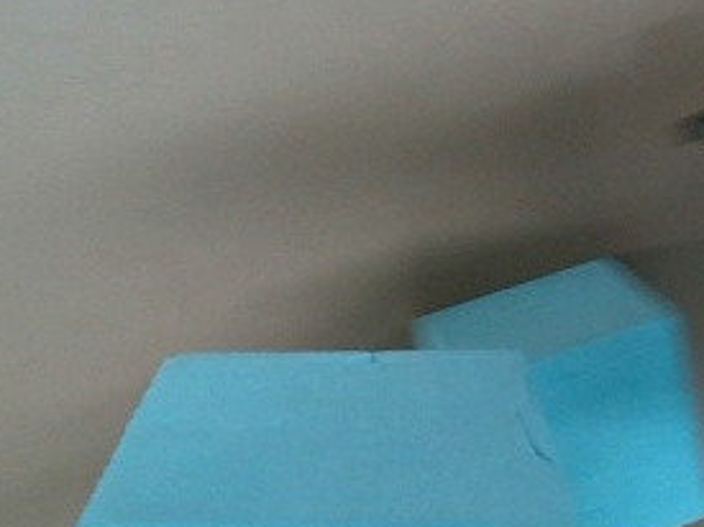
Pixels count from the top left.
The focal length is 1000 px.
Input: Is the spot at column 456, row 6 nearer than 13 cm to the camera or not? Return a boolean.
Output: False
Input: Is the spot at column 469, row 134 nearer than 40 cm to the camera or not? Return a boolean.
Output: True
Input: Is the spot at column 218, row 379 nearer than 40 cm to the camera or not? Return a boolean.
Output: True
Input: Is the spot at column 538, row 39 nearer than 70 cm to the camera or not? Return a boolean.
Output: True
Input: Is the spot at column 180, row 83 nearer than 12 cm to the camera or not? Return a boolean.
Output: False
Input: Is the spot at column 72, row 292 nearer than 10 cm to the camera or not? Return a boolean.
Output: False
